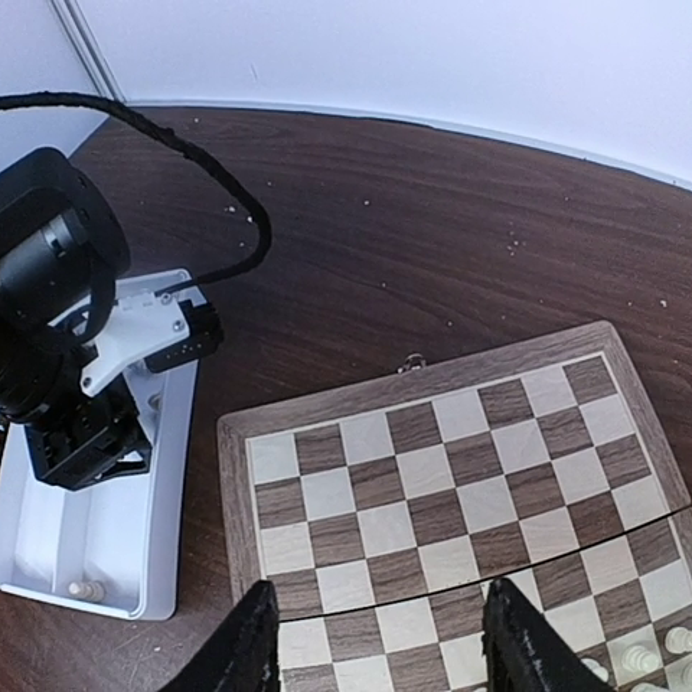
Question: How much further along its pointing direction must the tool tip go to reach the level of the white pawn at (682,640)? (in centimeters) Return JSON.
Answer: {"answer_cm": 5.8}

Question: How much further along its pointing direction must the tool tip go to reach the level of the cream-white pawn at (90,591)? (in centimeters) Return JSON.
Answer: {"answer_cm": 11.9}

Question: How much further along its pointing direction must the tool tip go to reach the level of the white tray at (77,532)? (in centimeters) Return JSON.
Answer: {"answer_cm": 15.6}

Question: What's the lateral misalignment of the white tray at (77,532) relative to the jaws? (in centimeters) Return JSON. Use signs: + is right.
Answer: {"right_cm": -22.5}

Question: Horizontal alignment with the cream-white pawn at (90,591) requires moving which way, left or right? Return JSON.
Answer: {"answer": "left"}

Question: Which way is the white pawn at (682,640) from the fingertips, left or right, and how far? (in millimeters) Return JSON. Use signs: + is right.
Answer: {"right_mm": 174}

